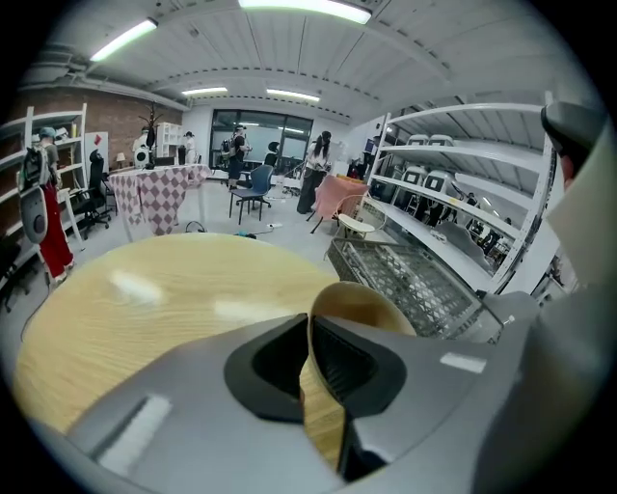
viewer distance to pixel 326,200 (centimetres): 188.6
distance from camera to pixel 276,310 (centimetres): 19.5
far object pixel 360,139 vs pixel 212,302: pixel 360,139
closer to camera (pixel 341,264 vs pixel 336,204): pixel 341,264
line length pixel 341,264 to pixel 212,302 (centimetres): 38.6
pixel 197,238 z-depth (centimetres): 27.3
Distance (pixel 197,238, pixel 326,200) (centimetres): 178.2
